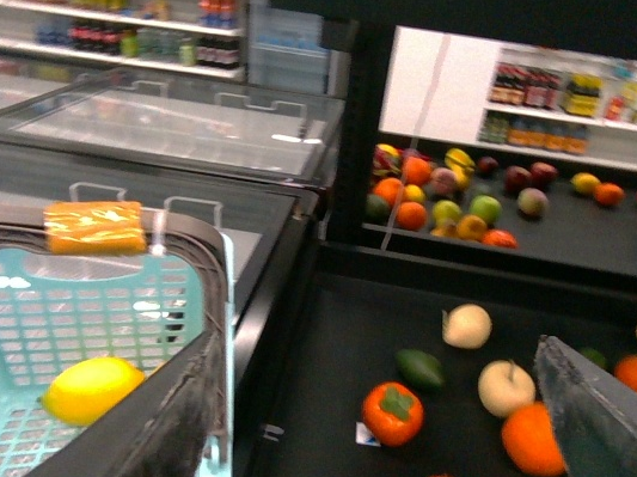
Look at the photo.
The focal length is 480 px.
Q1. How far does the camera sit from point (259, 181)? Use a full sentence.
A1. The z-distance from the camera to point (259, 181) is 41.6 in.

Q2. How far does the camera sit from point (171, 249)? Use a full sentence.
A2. The z-distance from the camera to point (171, 249) is 10.2 in.

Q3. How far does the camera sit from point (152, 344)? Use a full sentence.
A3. The z-distance from the camera to point (152, 344) is 19.9 in.

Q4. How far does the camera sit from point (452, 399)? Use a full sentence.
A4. The z-distance from the camera to point (452, 399) is 29.6 in.

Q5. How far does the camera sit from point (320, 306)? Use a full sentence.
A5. The z-distance from the camera to point (320, 306) is 36.3 in.

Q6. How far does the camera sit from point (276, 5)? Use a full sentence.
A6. The z-distance from the camera to point (276, 5) is 17.6 in.

